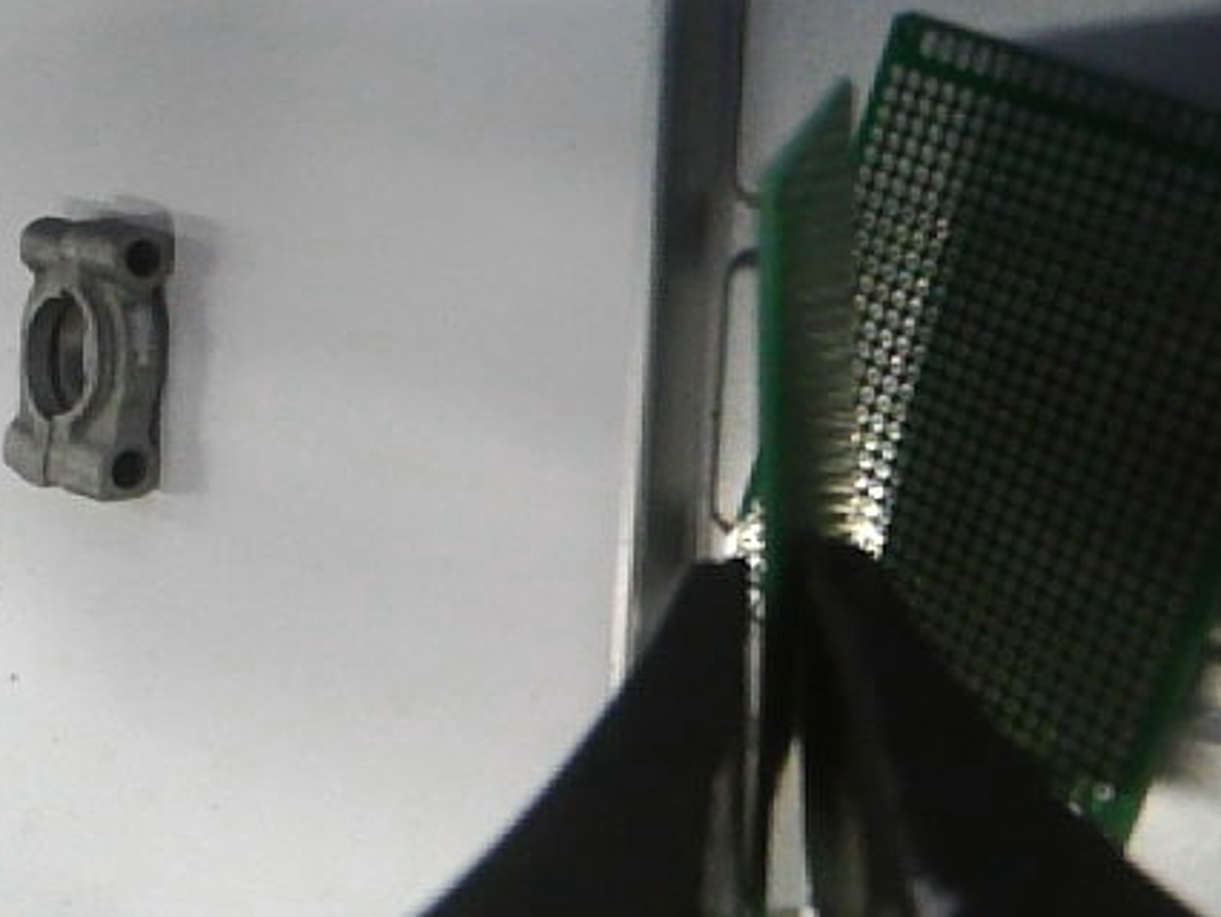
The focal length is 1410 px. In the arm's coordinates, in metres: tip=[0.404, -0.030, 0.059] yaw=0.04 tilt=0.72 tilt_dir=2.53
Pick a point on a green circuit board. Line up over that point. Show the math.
Green circuit board: pixel (815, 396)
Where the gripper would land: (1046, 573)
Offset right in the picture ≈ 0.000 m
Offset up in the picture ≈ 0.021 m
Picture right, in the arm's axes = (cos(yaw), sin(yaw)) = (cos(0.04), sin(0.04)) = (0.999, 0.040)
Picture up, in the arm's axes = (-sin(yaw), cos(yaw)) = (-0.040, 0.999)
Move = offset right × picture right + offset up × picture up = 0.000 × (0.999, 0.040) + 0.021 × (-0.040, 0.999) = (-0.001, 0.021) m
Goal = tip + move = (0.404, -0.030) + (-0.001, 0.021) = (0.403, -0.009) m
Length of the move = √((-0.001)² + 0.021²) = 0.021 m
Lined up before moving (within 0.02 m)? 0.021 ≥ 0.02, so no
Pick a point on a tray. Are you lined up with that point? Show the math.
Tray: pixel (695, 193)
Where the gripper would land: (1046, 573)
Offset right in the picture ≈ -0.046 m
Offset up in the picture ≈ 0.047 m
Picture right, in the arm's axes = (cos(yaw), sin(yaw)) = (cos(0.04), sin(0.04)) = (0.999, 0.040)
Picture up, in the arm's axes = (-sin(yaw), cos(yaw)) = (-0.040, 0.999)
Move = offset right × picture right + offset up × picture up = -0.046 × (0.999, 0.040) + 0.047 × (-0.040, 0.999) = (-0.048, 0.045) m
Goal = tip + move = (0.404, -0.030) + (-0.048, 0.045) = (0.356, 0.015) m
Length of the move = √((-0.048)² + 0.045²) = 0.066 m
Lined up (within 0.02 m)? 0.066 ≥ 0.02, so no
